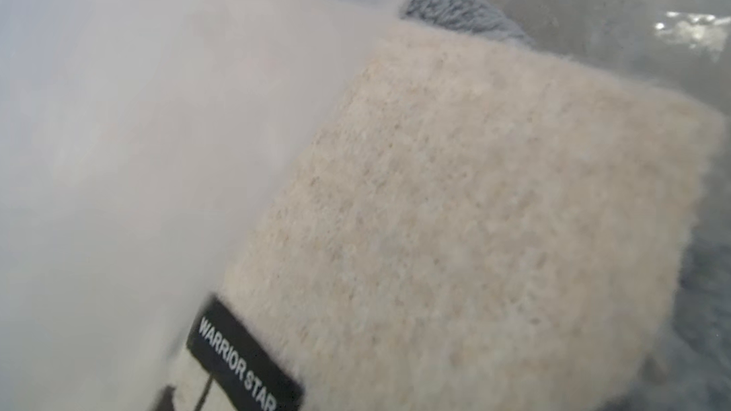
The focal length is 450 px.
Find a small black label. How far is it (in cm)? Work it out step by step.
Pixel: (265, 393)
Endpoints: (226, 393), (270, 358)
Size in pixels = sqrt((270 - 226)^2 + (393 - 358)^2) = 56 px
Actual size: about 1.5 cm
Distance from the camera = focal length * actual size / size in pixels = 450 * 1.5 / 56 = 12.1 cm
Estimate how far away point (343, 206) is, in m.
0.12
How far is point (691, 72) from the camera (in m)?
0.13
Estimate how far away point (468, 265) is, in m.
0.10
